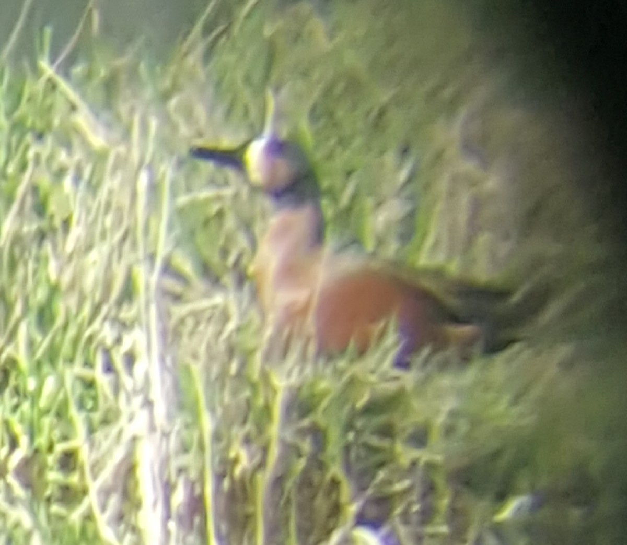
For this image, determine the depth of the duck at 348,279. Answer in a sentence.
Answer: Its depth is about 111.6 cm.
